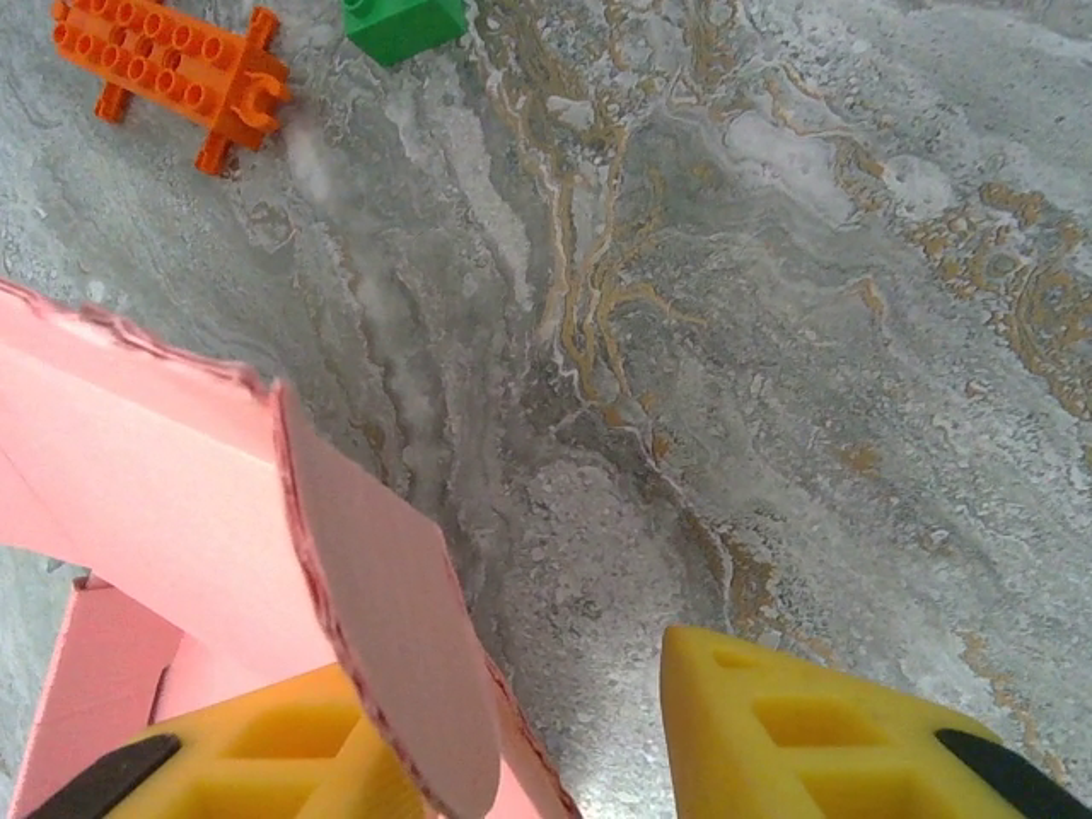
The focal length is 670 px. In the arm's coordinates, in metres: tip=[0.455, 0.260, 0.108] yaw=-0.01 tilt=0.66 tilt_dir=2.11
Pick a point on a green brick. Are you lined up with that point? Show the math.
Green brick: at (401, 26)
Spot straight below the gripper: (679, 576)
Error right in the picture ≈ -0.073 m
Error up in the picture ≈ 0.162 m
Picture right, in the arm's axes = (cos(yaw), sin(yaw)) = (cos(-0.01), sin(-0.01)) = (1.000, -0.010)
Picture up, in the arm's axes = (-sin(yaw), cos(yaw)) = (0.010, 1.000)
Move = error right × picture right + error up × picture up = -0.073 × (1.000, -0.010) + 0.162 × (0.010, 1.000) = (-0.071, 0.163) m
Target = tip + move = (0.455, 0.260) + (-0.071, 0.163) = (0.384, 0.423) m
Length of the move = √((-0.071)² + 0.163²) = 0.178 m
Lined up (within 0.02 m)? 0.178 ≥ 0.02, so no
